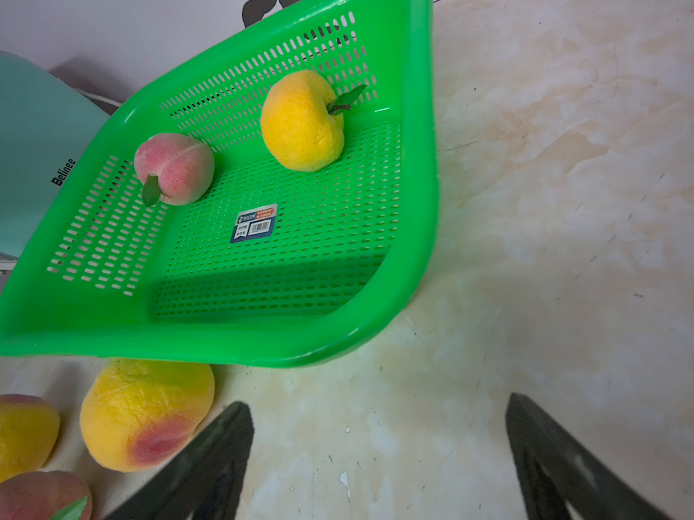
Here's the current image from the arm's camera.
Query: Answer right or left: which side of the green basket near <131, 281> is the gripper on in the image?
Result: Right.
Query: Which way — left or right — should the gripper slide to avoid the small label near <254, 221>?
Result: Right.
